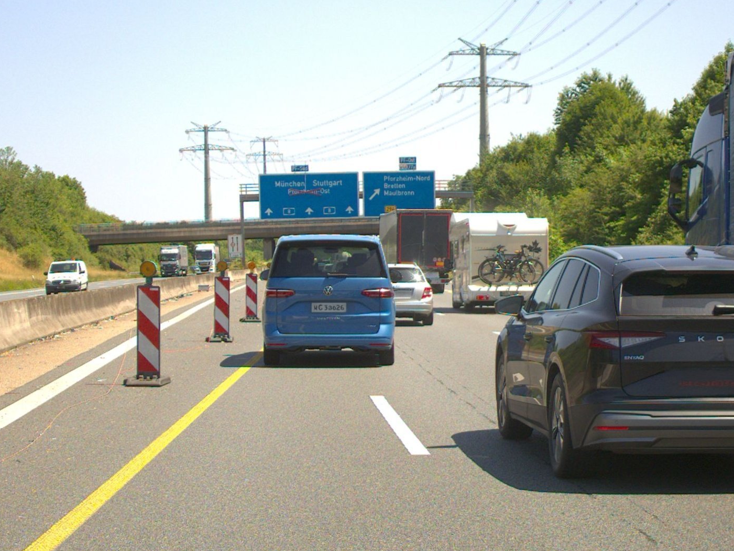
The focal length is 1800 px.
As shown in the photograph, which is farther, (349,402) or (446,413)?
(349,402)

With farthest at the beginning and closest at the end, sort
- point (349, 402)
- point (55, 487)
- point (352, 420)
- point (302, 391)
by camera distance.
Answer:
1. point (302, 391)
2. point (349, 402)
3. point (352, 420)
4. point (55, 487)

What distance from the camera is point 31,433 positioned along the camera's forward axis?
15.6 meters

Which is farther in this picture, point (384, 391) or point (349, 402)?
point (384, 391)

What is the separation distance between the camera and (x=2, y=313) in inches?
1145

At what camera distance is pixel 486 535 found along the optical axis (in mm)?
9913

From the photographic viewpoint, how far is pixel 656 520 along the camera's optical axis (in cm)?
1060

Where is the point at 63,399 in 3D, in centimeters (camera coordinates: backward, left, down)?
(-1926, 326, 132)

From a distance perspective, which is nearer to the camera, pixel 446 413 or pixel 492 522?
pixel 492 522

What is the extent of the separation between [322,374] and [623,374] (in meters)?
12.8

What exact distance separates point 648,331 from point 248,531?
2.89 meters

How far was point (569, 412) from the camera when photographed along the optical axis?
12.4 metres

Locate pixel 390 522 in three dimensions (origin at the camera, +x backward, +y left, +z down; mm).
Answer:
(-10460, -138, 1430)

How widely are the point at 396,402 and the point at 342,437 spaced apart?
3.79m

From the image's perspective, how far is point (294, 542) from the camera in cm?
967

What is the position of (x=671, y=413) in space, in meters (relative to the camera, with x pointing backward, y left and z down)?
(-11.12, -1.89, 0.85)

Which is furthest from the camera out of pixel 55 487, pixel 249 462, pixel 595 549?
pixel 249 462

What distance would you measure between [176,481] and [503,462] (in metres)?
2.69

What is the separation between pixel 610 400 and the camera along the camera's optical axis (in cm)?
1128

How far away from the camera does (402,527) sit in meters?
10.2

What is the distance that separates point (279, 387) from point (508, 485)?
30.9 ft

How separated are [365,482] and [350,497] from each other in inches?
26.0

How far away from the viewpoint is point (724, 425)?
36.4 feet
